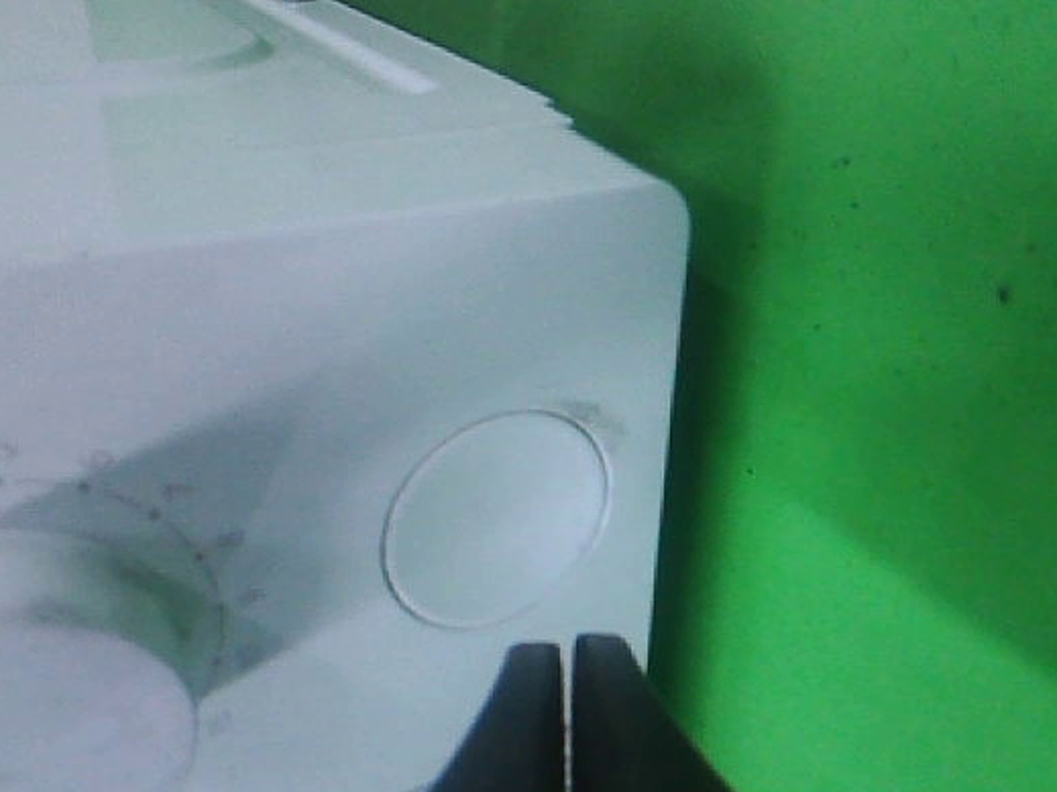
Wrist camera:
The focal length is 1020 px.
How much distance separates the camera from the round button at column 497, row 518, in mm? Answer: 139 millimeters.
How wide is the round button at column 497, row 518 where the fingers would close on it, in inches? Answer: 1.4 inches.
